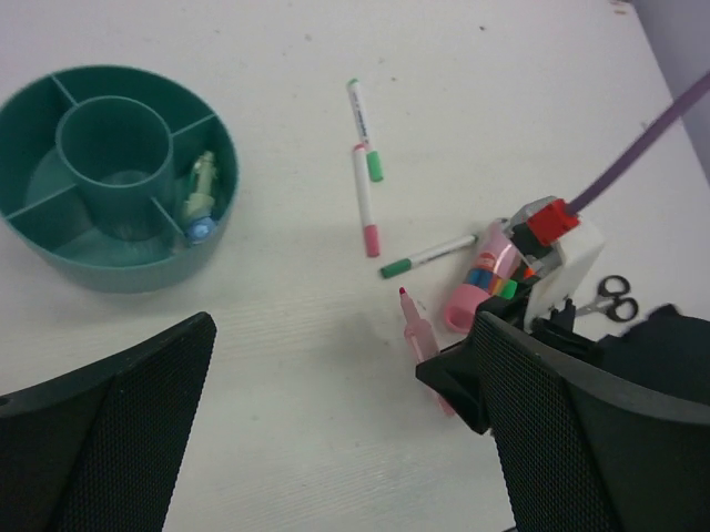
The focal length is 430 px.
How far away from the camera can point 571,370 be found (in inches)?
3.65

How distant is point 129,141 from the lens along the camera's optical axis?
0.977 ft

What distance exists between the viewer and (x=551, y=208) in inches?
9.15

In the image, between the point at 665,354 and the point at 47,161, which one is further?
the point at 47,161

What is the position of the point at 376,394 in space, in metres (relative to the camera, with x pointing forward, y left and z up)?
(0.392, -0.013, -0.113)

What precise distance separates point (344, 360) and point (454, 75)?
1.274 feet

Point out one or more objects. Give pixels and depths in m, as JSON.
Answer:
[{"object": "round teal plastic organiser", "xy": [111, 272], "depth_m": 0.265}, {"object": "pink cap", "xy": [372, 241], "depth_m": 0.427}]

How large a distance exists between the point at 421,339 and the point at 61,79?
33.3cm

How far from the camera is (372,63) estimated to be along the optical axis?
0.504m

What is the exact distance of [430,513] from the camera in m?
0.377

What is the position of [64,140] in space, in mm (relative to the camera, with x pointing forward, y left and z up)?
(253, 176, 77)

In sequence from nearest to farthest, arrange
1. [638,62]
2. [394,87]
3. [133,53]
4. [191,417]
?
[191,417]
[133,53]
[394,87]
[638,62]

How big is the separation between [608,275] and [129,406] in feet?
1.889

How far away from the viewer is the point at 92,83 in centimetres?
29.7

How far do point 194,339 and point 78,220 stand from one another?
227mm

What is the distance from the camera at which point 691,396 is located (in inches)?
6.44

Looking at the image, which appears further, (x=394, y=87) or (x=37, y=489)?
(x=394, y=87)

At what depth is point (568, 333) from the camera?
0.899 ft
